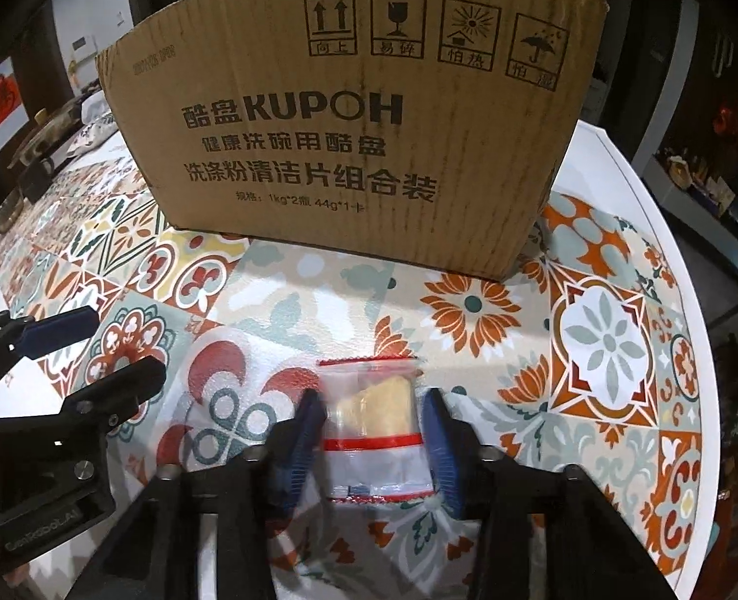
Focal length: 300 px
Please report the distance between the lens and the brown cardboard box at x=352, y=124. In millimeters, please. Around 100 millimeters.
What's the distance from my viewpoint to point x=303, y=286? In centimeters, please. Close to 16.0 centimeters.
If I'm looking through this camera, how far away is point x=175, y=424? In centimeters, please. I'd estimate 11.8 centimeters.
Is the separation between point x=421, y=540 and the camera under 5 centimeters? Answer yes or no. no
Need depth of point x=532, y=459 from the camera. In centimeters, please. Approximately 10.7 centimeters.
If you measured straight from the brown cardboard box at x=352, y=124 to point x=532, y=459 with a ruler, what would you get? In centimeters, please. About 15.8 centimeters.
